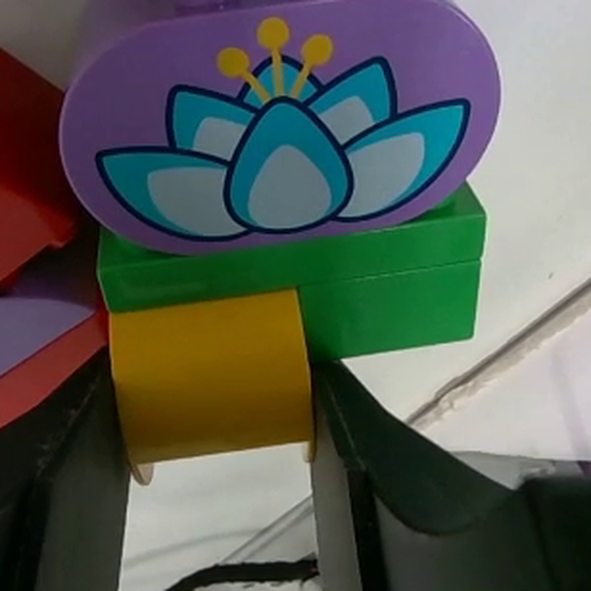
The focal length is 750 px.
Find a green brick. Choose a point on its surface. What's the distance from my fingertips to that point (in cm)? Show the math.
Where the fingertips would meet: at (222, 361), depth ≈ 14.9 cm
Green brick: at (141, 277), depth ≈ 12.4 cm
Forward = object depth - fingertip depth = 12.4 - 14.9 = -2.5 cm
Right of the fingertips ≈ -1.2 cm
Down from the fingertips ≈ -1.7 cm
Total distance = sqrt(forward^2 + right^2 + down^2) = sqrt((-2.5)^2 + (-1.2)^2 + (-1.7)^2) = 3.3 cm
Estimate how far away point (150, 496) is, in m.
0.299
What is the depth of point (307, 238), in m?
0.122
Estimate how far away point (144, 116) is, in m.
0.104
